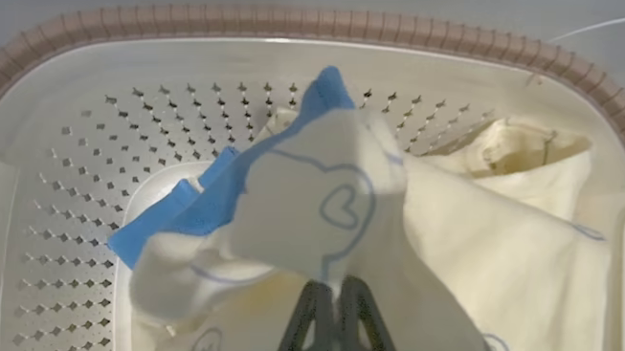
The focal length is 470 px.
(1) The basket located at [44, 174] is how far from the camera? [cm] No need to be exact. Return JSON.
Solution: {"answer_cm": 25}
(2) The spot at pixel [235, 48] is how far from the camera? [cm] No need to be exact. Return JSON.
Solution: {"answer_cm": 23}
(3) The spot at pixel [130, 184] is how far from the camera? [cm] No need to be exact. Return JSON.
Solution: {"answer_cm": 32}
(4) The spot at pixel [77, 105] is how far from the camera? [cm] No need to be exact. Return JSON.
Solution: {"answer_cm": 24}
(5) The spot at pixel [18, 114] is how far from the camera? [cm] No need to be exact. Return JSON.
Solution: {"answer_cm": 22}
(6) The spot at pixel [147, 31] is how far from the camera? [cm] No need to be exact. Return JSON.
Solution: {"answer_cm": 21}
